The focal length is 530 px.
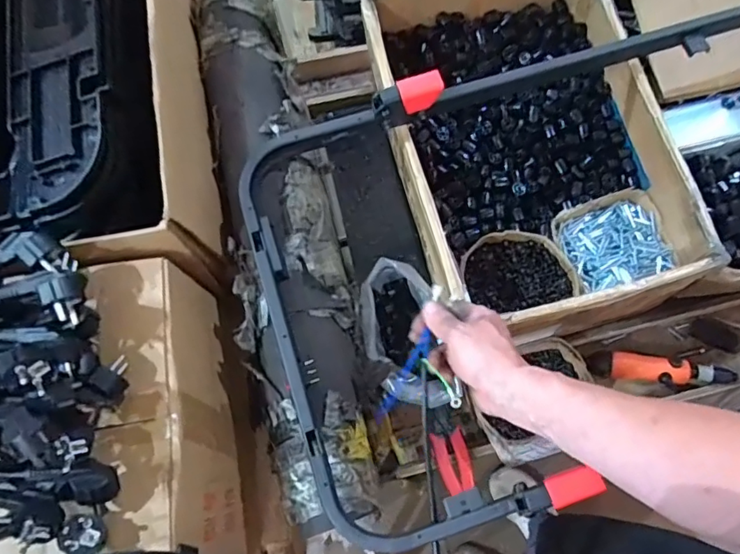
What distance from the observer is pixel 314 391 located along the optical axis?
592mm

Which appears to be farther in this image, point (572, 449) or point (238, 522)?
point (238, 522)

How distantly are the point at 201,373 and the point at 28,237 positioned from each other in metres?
0.210

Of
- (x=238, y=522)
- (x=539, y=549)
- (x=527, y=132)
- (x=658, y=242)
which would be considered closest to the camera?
(x=238, y=522)

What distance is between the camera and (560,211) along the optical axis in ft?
2.525

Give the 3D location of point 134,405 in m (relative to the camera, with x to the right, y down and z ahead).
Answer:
(-0.232, 0.131, 0.557)

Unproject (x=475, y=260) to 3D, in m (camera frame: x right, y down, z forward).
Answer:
(0.154, -0.022, 0.760)

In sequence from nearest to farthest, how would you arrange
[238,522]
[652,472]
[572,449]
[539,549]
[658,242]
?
[652,472] → [572,449] → [238,522] → [658,242] → [539,549]

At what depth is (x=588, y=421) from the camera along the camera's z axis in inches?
16.98

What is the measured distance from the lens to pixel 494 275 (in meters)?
0.753

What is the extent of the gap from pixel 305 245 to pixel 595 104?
498 millimetres

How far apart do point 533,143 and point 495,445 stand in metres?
0.459

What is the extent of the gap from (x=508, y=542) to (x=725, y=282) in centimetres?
87.7

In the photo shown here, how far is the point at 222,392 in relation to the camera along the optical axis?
0.674 meters

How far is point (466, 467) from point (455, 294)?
266 millimetres

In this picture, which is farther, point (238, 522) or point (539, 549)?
point (539, 549)

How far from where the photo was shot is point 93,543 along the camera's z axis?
0.489m

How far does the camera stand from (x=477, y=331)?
1.687 ft

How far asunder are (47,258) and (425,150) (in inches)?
20.09

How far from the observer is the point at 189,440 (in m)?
0.558

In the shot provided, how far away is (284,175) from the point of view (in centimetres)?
68.1

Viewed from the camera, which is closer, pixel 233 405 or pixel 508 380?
pixel 508 380

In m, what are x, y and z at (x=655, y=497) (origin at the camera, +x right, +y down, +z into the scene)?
(0.234, 0.181, 0.402)
